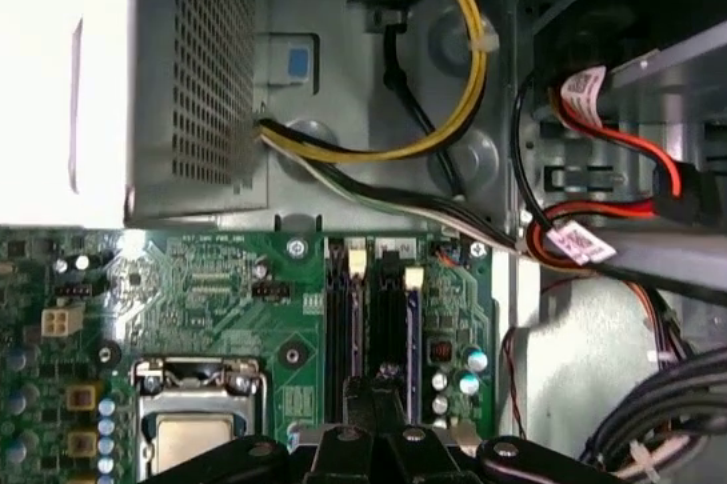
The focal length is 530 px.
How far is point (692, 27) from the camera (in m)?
0.123
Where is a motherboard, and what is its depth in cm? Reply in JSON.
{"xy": [87, 360], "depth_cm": 21.1}
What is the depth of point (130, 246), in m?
0.213
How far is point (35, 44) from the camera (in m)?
0.072
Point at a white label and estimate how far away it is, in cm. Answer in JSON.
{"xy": [582, 90], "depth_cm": 15.8}
